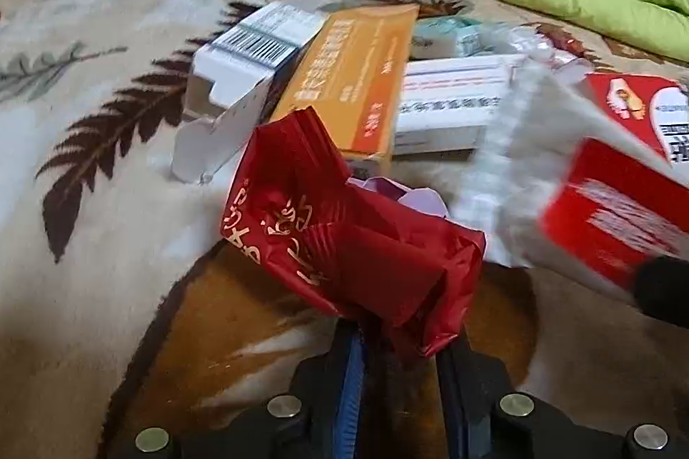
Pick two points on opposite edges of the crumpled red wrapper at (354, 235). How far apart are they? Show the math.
Physical span ≈ 3.4 cm
Edges: (306, 302), (385, 194)
Apparent span = sqrt((385 - 306)^2 + (302 - 194)^2) = 134 px
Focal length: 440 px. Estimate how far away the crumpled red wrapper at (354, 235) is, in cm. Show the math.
Distance from the camera = focal length * physical span / apparent span = 440 * 3.4 / 134 = 11.2 cm
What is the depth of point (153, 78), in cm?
18.3
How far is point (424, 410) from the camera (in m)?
0.119
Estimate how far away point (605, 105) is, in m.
0.187
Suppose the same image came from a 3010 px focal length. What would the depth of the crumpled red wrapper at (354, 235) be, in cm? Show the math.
Distance from the camera = focal length * physical span / apparent span = 3010 * 3.4 / 134 = 76.4 cm
